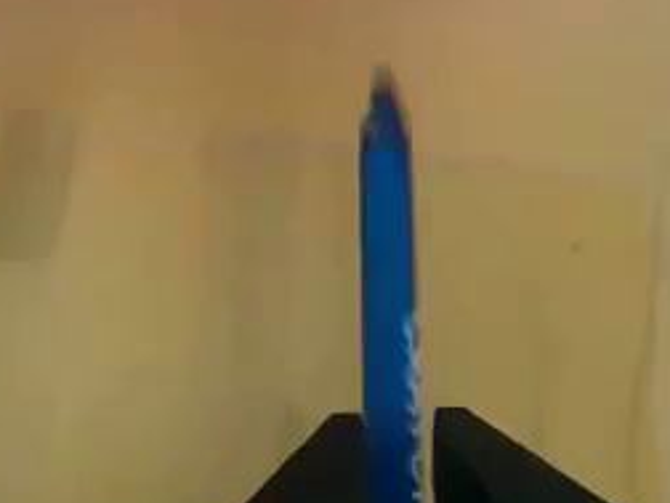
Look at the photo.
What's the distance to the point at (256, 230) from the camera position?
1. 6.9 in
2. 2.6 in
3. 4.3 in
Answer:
1
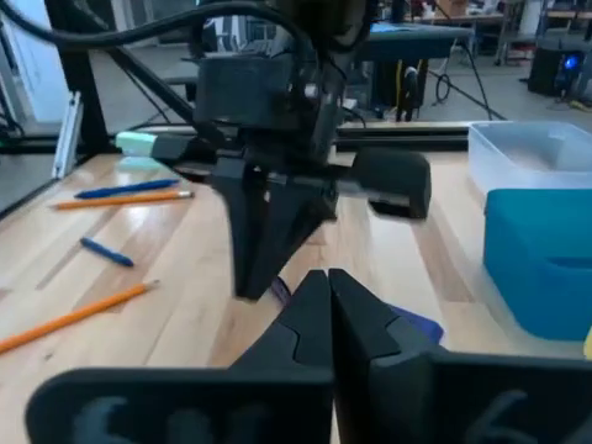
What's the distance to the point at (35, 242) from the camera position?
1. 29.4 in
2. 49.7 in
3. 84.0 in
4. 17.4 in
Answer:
4
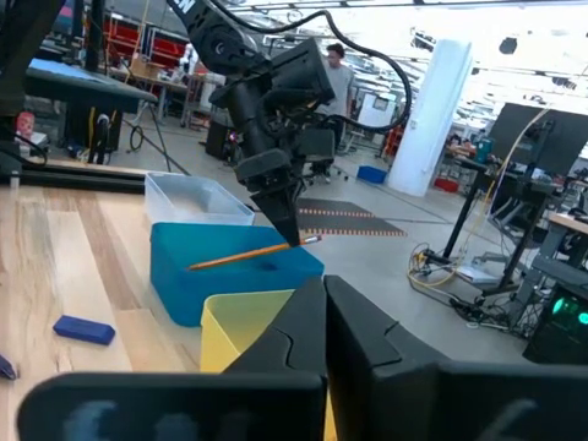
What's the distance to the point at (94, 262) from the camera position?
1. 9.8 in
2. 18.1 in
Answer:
2
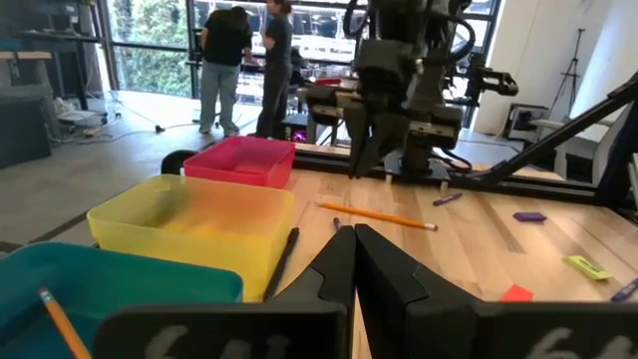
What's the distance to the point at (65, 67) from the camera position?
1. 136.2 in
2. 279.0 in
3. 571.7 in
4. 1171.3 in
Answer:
1
